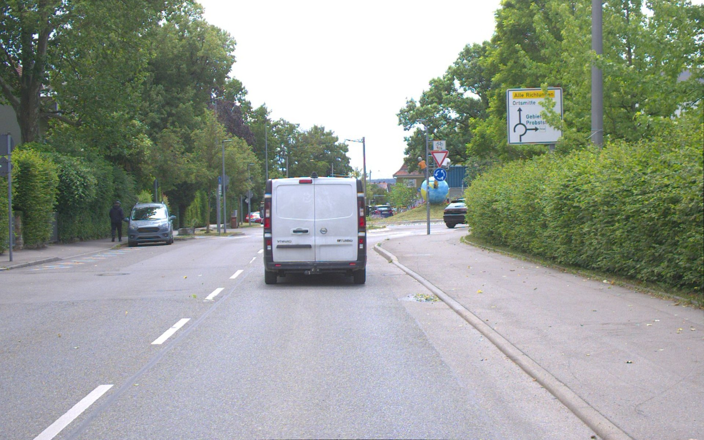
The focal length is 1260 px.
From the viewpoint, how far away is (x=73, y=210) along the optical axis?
48337 mm

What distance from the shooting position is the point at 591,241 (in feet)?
77.7

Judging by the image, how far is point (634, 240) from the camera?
67.9 feet

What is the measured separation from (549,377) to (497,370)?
76 cm

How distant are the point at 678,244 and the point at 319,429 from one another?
11.0 m

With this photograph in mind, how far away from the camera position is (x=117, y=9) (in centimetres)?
5410

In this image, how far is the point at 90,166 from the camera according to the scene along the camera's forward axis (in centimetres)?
4902

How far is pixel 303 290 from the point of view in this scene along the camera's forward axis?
803 inches

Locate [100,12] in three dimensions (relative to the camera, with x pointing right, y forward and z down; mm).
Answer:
(-10770, 54258, -8703)

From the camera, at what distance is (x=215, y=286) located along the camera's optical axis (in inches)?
850

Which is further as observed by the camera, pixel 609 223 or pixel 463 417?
pixel 609 223

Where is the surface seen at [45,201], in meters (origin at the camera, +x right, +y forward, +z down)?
(-10.14, 41.90, -0.45)

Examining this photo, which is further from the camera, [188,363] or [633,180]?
[633,180]

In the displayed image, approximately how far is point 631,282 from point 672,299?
9.68ft

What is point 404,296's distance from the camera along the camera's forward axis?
19.1 m

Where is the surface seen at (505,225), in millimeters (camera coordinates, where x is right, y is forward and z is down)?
(4425, 35566, 272)

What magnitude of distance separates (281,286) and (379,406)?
40.0ft

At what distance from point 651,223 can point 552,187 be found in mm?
8142

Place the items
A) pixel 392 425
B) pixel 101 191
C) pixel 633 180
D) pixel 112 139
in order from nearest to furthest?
pixel 392 425, pixel 633 180, pixel 101 191, pixel 112 139

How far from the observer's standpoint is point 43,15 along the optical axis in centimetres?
5503

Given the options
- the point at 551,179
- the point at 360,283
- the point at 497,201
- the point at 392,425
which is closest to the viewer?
the point at 392,425

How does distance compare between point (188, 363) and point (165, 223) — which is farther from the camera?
point (165, 223)

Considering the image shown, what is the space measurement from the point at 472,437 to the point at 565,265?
17.2 meters
